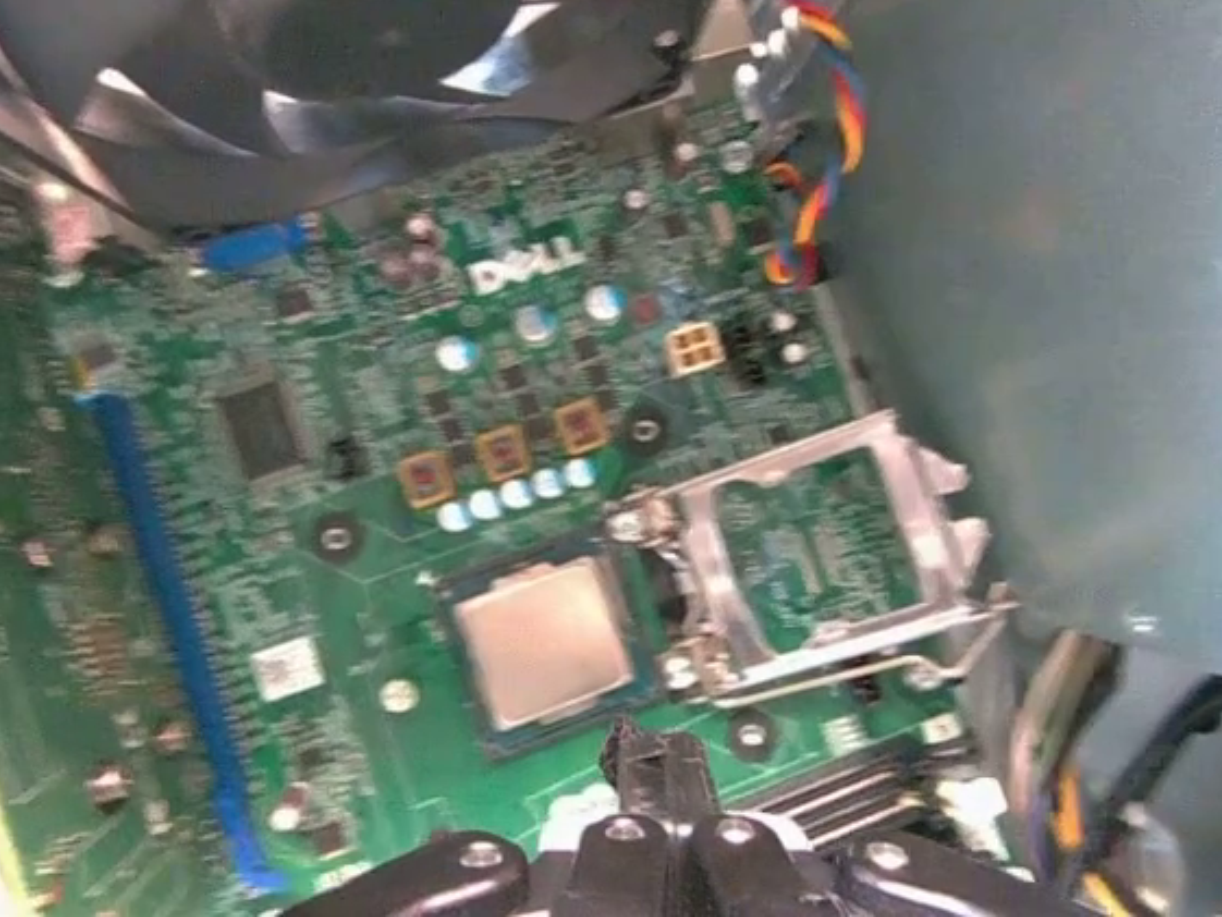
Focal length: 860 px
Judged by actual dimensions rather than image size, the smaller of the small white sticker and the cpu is the small white sticker.
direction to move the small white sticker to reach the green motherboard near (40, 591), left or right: left
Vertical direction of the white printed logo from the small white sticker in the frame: up
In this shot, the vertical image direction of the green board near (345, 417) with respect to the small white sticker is up.
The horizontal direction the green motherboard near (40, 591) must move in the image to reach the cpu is right.
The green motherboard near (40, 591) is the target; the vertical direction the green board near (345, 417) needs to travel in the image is down.
